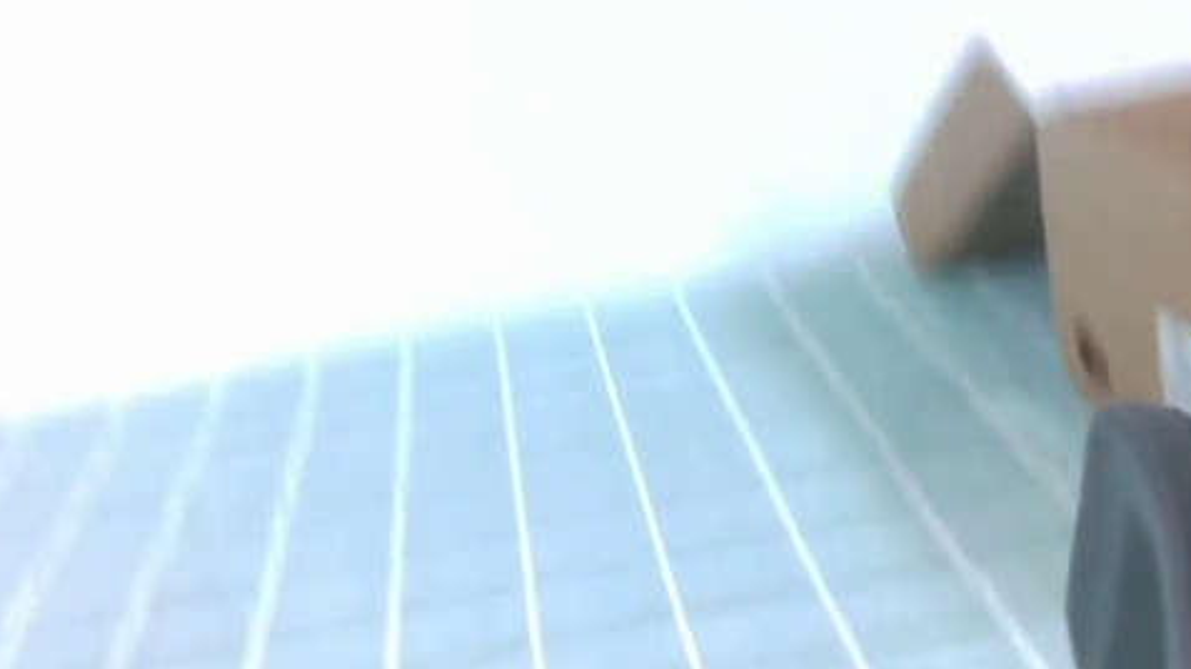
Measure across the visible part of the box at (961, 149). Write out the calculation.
Actual size ≈ 9.1 cm
Edge pixels: (953, 65), (972, 259)
Apparent size = √((972 − 953)² + (259 − 65)²) = 195 px
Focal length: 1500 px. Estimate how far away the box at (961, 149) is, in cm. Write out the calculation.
Depth = focal length × actual size ÷ apparent size = 1500 × 9.1 ÷ 195 = 70.0 cm
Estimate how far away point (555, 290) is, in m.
0.698
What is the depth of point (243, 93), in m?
0.651
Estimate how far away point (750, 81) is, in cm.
68.2
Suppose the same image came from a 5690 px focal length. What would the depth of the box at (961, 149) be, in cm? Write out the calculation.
Depth = focal length × actual size ÷ apparent size = 5690 × 9.1 ÷ 195 = 265.5 cm
